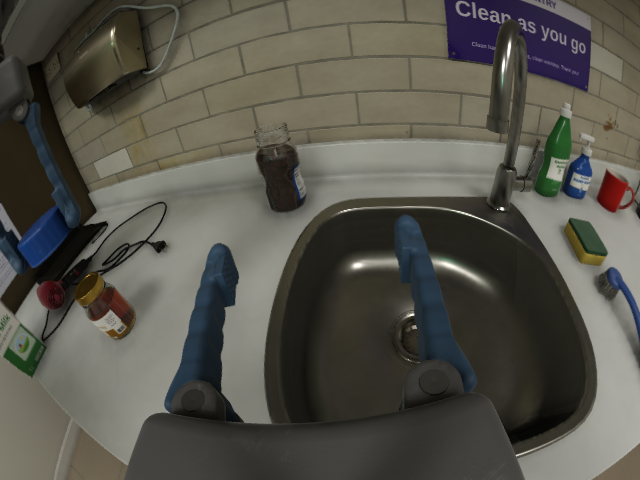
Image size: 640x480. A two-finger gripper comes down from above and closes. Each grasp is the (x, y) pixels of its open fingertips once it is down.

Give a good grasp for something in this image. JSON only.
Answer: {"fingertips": [[151, 252], [169, 240]]}

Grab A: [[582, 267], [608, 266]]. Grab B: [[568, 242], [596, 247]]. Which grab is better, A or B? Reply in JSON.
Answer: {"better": "B", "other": "slips"}

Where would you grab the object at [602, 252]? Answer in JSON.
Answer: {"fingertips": [[573, 252], [605, 265]]}

